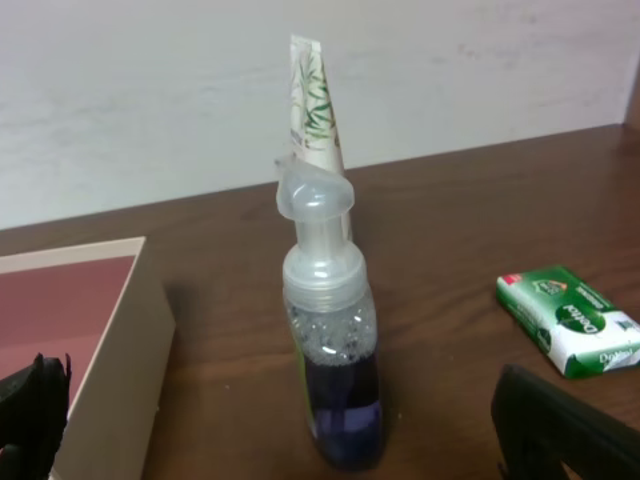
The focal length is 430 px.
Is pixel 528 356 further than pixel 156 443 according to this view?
Yes

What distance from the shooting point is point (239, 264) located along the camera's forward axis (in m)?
0.446

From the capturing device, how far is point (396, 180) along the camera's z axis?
586 mm

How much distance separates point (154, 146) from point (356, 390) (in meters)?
0.445

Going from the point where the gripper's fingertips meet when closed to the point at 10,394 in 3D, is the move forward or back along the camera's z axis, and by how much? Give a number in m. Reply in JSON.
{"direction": "back", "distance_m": 0.023}

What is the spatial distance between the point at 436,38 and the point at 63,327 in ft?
1.720

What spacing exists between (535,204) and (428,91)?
0.200 meters

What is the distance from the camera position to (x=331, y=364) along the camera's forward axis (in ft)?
0.674

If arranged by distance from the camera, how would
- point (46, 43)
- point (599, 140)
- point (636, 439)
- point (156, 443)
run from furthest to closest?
point (599, 140) > point (46, 43) > point (156, 443) > point (636, 439)

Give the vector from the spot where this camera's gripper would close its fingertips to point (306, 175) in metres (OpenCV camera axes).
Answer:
(0.003, -0.063, 0.098)

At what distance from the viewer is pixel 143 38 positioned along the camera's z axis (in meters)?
0.475

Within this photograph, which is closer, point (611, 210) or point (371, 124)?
point (611, 210)

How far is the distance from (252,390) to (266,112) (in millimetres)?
362

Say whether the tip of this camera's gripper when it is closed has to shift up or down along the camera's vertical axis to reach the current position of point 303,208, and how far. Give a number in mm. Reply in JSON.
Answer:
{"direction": "up", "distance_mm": 48}

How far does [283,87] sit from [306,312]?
0.403 m

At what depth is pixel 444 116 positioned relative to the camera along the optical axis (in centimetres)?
60.5

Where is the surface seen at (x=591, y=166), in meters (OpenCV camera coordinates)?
(0.336, -0.093, 0.569)

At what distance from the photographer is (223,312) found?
1.256 ft

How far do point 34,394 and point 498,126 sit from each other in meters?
0.657

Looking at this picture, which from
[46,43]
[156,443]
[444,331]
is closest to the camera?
[156,443]

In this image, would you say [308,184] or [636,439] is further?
[308,184]

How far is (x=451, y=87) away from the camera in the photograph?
0.585 m

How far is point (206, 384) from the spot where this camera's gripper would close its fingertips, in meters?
0.245

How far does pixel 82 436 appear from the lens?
0.188 meters

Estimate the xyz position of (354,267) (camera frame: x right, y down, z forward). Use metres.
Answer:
(0.015, 0.012, 0.200)

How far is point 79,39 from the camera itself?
46.2 cm

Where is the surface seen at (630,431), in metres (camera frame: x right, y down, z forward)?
(0.047, 0.029, 0.070)
